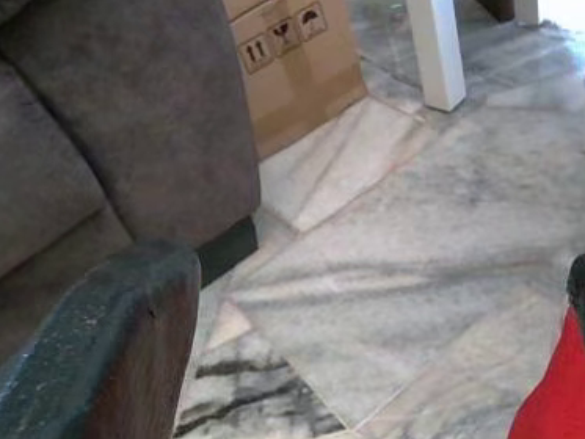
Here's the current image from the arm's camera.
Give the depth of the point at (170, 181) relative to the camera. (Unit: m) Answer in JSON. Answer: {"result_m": 0.767}
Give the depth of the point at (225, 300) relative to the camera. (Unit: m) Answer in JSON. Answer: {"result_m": 0.872}
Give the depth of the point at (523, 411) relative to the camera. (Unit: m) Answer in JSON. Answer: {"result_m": 0.402}
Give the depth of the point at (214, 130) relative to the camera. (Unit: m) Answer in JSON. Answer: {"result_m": 0.770}
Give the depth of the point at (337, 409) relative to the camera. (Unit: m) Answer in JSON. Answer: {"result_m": 0.706}
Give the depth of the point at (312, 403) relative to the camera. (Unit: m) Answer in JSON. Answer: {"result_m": 0.722}
